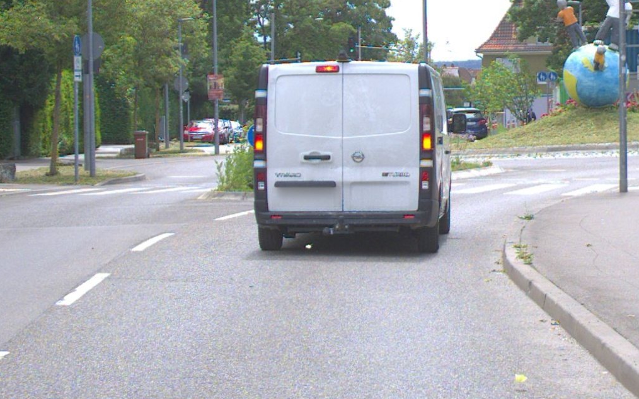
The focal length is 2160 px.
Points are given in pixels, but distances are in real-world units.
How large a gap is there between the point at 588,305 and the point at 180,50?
6091cm

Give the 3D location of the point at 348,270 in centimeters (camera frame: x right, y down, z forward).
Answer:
(27, 65, 1988)

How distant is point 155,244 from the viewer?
23.2 metres

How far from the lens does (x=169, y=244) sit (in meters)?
23.2

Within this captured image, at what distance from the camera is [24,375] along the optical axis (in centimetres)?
1221

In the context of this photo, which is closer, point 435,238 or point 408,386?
point 408,386

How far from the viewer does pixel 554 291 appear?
1654cm

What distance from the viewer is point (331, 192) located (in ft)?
68.8

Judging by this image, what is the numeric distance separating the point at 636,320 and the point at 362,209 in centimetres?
712

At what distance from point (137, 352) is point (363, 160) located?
310 inches

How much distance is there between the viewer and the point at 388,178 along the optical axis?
68.6 feet

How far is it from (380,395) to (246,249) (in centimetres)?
1128

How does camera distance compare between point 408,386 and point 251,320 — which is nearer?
point 408,386

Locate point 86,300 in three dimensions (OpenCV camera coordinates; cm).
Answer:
(-178, 77, 1658)

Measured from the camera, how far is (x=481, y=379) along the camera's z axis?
12.0m

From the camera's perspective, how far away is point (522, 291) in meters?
17.7

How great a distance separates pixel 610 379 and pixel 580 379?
170 millimetres

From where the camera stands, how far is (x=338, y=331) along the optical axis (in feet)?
48.1

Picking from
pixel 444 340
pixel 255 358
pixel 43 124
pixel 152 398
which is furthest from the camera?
pixel 43 124

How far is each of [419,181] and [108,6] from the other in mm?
29471

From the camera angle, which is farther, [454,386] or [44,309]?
[44,309]

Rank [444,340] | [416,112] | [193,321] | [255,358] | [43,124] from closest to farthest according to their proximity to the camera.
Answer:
[255,358]
[444,340]
[193,321]
[416,112]
[43,124]

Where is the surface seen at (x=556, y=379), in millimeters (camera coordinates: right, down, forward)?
(1314, 994, 11990)
